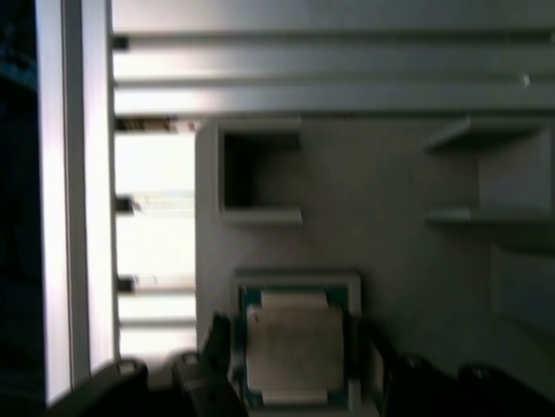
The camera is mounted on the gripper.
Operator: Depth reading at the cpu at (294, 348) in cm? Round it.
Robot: 15 cm
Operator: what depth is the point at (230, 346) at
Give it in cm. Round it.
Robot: 15 cm
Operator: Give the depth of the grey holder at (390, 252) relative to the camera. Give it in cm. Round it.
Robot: 16 cm
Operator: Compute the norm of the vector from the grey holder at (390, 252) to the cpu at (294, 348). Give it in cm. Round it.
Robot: 6 cm
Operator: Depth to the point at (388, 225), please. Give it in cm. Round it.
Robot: 16 cm
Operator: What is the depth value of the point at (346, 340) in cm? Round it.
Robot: 15 cm
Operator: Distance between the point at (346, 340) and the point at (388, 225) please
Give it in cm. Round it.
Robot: 6 cm
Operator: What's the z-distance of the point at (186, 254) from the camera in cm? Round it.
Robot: 17 cm
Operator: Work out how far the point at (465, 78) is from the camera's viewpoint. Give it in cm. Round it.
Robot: 17 cm
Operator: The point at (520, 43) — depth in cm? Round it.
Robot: 17 cm
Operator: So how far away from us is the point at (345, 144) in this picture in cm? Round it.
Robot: 16 cm
